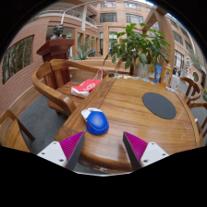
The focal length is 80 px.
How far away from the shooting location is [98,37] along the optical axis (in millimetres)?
5991

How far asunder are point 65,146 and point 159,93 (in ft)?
1.765

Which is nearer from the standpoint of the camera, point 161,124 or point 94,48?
point 161,124

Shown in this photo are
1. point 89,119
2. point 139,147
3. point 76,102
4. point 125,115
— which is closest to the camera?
point 139,147

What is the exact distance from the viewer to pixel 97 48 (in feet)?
20.759

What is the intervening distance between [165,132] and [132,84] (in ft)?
1.232

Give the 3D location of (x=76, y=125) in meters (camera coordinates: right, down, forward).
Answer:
(-0.087, 0.072, 0.239)

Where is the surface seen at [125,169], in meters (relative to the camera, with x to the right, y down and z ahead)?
(0.056, 0.173, 0.149)

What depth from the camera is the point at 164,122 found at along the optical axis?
0.242 meters

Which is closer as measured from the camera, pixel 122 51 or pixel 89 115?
pixel 89 115

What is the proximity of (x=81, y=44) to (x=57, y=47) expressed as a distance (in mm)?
4928

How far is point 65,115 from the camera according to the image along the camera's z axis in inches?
39.82

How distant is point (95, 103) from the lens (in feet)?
1.084

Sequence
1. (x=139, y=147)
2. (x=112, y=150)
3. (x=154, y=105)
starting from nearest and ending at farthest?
(x=139, y=147), (x=112, y=150), (x=154, y=105)

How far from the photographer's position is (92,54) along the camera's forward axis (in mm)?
5862

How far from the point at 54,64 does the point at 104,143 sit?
945mm

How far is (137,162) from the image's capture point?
68 mm

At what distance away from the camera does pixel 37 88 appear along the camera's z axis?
42.9 cm

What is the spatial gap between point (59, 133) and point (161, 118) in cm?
37.2

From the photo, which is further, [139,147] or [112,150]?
[112,150]

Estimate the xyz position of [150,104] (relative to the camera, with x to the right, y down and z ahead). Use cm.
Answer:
(21.2, 0.7, 32.5)

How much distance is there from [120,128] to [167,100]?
1.186ft

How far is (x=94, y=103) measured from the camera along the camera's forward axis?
33.4 cm
